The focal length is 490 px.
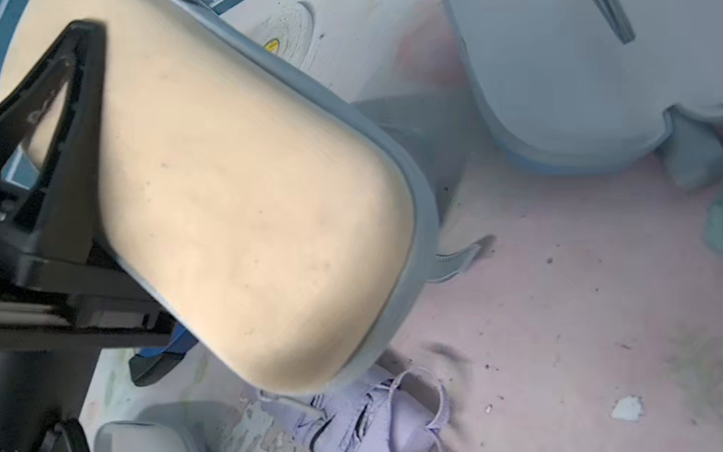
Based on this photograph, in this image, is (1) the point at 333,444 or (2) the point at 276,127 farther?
(1) the point at 333,444

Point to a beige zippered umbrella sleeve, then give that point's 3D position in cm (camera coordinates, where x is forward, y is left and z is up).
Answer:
[233,202], at (12.7, 3.5, 0.6)

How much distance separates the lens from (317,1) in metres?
0.547

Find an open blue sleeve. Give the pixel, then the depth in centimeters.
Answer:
(684, 6), 29.8 centimeters

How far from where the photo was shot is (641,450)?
9.19 inches

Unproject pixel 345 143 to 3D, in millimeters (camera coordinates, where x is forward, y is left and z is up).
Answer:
(121, 5, 18)

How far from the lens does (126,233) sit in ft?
0.458

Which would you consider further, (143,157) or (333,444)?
(333,444)

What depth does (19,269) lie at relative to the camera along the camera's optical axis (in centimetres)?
12.3

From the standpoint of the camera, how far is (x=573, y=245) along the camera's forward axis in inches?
11.16

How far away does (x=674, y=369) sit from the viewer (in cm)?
23.9

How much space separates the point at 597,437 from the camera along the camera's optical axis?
0.244m

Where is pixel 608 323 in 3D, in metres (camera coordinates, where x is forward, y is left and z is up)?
(0.259, -0.112, -0.043)

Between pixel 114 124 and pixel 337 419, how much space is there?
209mm

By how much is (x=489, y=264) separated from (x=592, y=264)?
2.03 inches

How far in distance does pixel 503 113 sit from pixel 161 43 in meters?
0.184

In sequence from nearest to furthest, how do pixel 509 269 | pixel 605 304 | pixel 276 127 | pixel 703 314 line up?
1. pixel 276 127
2. pixel 703 314
3. pixel 605 304
4. pixel 509 269

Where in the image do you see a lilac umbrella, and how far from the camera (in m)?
(375,436), 0.272 m

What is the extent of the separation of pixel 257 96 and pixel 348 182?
34 millimetres

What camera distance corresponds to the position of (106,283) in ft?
0.489
